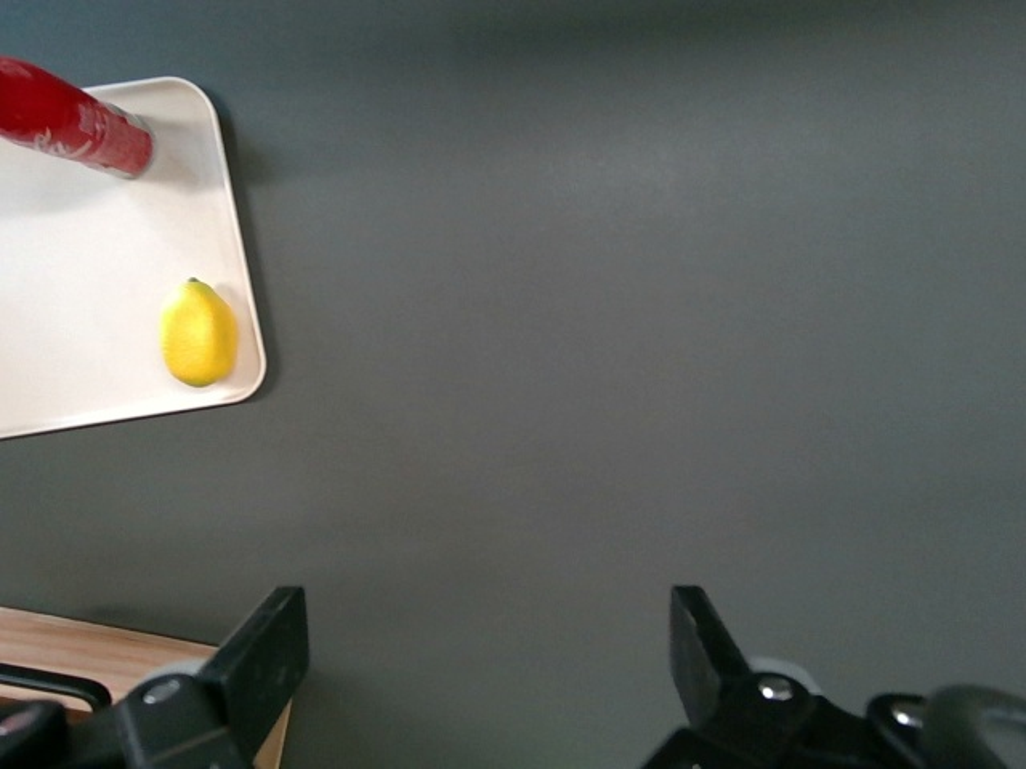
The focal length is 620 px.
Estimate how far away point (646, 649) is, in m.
0.575
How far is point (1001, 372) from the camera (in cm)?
55.2
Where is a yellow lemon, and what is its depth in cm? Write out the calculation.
Position in the image: (197, 319)
Opposite edges: (198, 281), (198, 386)
Span in pixels = 386 - 281 = 105 px
True span: about 8.4 cm
Depth = focal length * true span / span in pixels = 620 * 8.4 / 105 = 49.6 cm
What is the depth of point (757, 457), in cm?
55.4
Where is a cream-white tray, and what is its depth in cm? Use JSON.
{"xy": [98, 247], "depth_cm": 50.9}
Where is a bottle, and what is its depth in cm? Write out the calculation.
Position in the image: (48, 116)
Opposite edges: (53, 154), (83, 92)
Span in pixels = sqrt((83 - 53)^2 + (154 - 92)^2) = 69 px
True span: about 4.7 cm
Depth = focal length * true span / span in pixels = 620 * 4.7 / 69 = 42.2 cm
